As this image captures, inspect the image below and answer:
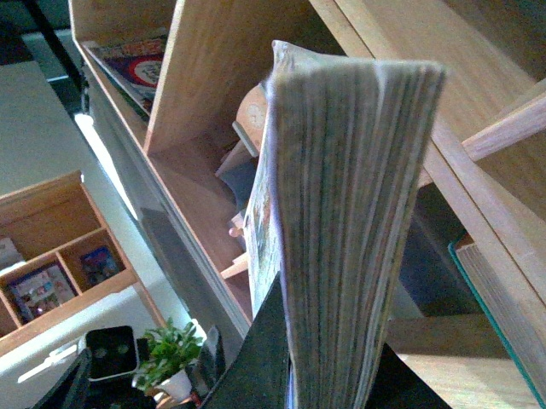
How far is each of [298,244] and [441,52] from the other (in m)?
0.298

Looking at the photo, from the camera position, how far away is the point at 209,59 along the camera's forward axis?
0.562 metres

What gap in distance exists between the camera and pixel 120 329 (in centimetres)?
30.4

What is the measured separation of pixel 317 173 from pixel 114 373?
0.316m

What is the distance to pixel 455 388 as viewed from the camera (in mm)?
513

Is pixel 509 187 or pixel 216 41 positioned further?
pixel 216 41

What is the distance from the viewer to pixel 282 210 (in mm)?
60

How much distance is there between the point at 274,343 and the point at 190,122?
0.730m

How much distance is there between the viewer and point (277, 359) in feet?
0.214

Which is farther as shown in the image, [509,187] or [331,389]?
[509,187]

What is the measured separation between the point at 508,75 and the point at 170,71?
0.451 m

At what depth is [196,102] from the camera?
0.676 metres

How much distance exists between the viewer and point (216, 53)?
21.85 inches

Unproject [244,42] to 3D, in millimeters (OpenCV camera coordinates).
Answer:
(-48, -280, 569)

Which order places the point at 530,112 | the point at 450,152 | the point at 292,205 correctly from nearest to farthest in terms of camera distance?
the point at 292,205
the point at 530,112
the point at 450,152

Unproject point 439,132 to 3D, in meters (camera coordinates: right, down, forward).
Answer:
(0.126, -0.057, 0.255)

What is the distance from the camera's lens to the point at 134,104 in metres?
0.714

